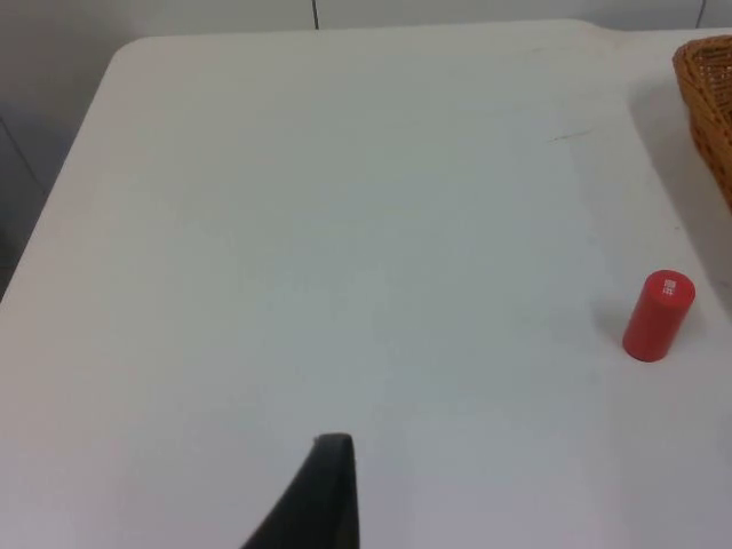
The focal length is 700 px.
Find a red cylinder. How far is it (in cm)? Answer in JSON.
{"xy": [658, 315], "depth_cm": 43.0}
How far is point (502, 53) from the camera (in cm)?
71.5
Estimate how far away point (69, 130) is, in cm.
84.7
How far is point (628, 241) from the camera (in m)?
0.534
